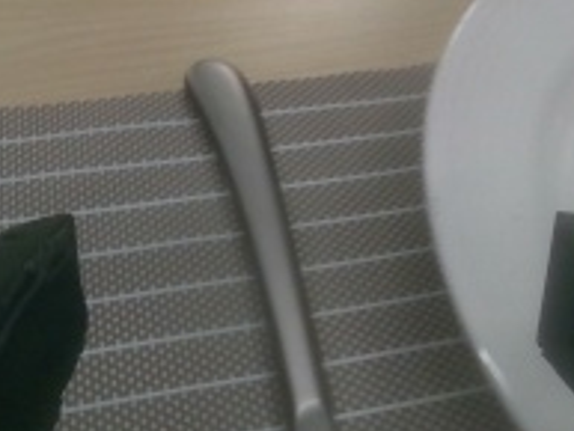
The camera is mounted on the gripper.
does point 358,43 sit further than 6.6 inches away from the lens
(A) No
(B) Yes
(B)
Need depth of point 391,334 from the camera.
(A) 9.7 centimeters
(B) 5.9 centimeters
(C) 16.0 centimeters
(C)
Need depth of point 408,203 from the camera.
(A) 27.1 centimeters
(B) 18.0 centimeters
(B)
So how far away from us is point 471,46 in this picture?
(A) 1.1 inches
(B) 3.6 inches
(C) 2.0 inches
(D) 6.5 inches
(D)
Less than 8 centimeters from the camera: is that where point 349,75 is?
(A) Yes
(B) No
(B)
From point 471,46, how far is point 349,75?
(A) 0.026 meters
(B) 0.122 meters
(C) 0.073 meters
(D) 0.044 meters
(D)
